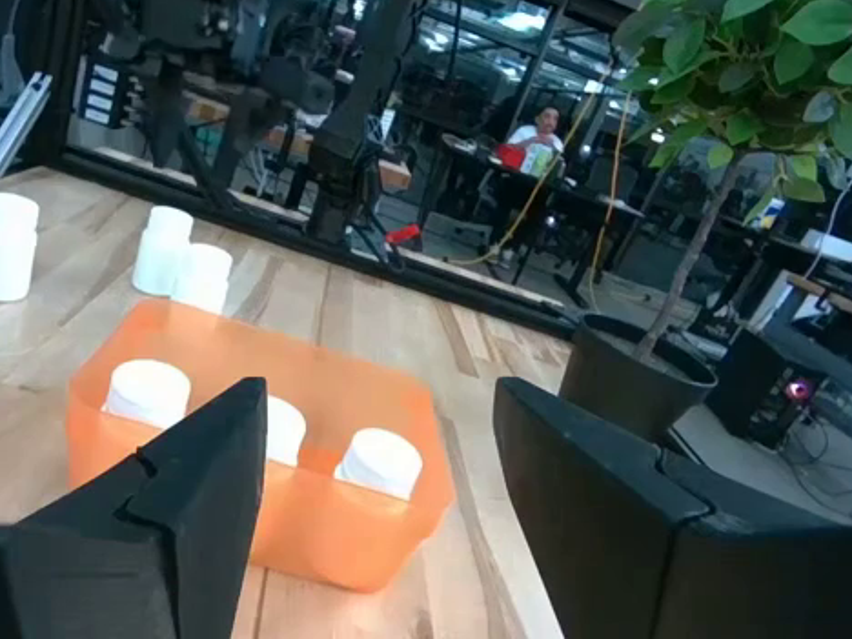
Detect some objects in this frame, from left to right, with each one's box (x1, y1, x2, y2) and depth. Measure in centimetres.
orange plastic bin: [67, 300, 453, 592], 27.7 cm
white plastic bottle: [102, 359, 191, 430], 26.4 cm
white plastic bottle: [133, 206, 193, 297], 49.6 cm
white plastic bottle: [173, 244, 233, 315], 44.5 cm
white plastic bottle: [266, 395, 306, 466], 28.6 cm
white plastic bottle: [335, 428, 422, 501], 28.3 cm
office chair: [584, 155, 639, 204], 428.3 cm
black computer tower: [706, 331, 825, 448], 322.1 cm

